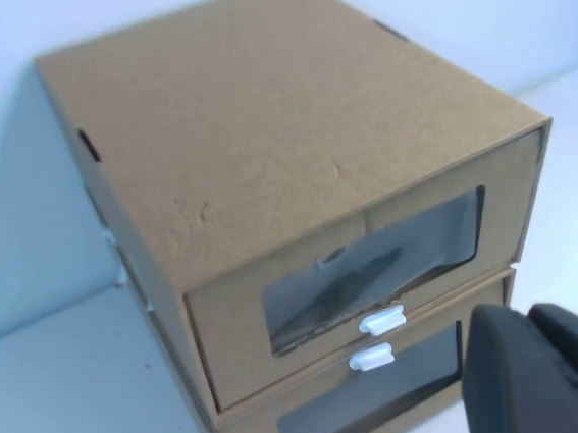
farther of the spot at 18,117 and the spot at 156,270 = The spot at 18,117.
farther of the spot at 80,335 and the spot at 166,173 = The spot at 80,335.
estimated 3D distance, the spot at 166,173 to the spot at 138,56 = 0.177 m.
the spot at 171,33 depth (from camera) = 0.583 m.
measured depth of the spot at 138,56 = 0.556 m.
distance from camera to the spot at 244,15 = 0.599 m.
